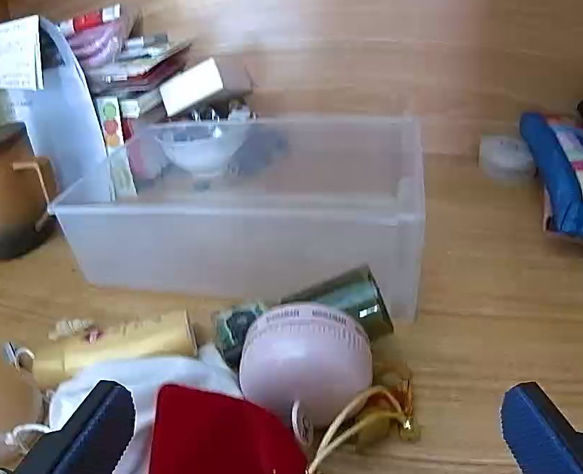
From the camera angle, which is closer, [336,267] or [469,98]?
[336,267]

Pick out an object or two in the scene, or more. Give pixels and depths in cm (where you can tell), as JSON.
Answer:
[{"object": "pink round case", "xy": [305, 358], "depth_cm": 17.7}, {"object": "clear plastic bin", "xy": [252, 212]}, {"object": "dark green cylinder", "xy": [344, 297]}, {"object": "wooden desk", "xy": [501, 290], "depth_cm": 27.7}]

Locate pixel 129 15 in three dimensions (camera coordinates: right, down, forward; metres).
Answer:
(-0.182, -0.248, 0.422)

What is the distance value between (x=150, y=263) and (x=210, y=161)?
6.18 inches

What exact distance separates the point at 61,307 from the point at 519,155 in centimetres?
43.7

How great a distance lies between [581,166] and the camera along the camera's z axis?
28.7cm

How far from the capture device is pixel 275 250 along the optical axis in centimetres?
25.8

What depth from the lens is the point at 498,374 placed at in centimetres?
22.0

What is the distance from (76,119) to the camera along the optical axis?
408 mm

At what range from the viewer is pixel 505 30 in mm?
372

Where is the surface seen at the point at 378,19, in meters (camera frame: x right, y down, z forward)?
(0.086, -0.224, 0.406)

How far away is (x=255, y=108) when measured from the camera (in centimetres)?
49.2

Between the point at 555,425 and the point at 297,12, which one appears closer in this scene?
the point at 555,425

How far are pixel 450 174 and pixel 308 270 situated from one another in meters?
0.238

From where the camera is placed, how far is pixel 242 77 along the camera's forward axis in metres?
0.455

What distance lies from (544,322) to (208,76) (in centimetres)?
36.5

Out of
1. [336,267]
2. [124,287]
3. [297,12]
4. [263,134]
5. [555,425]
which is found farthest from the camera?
[297,12]

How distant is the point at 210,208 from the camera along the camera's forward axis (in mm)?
251
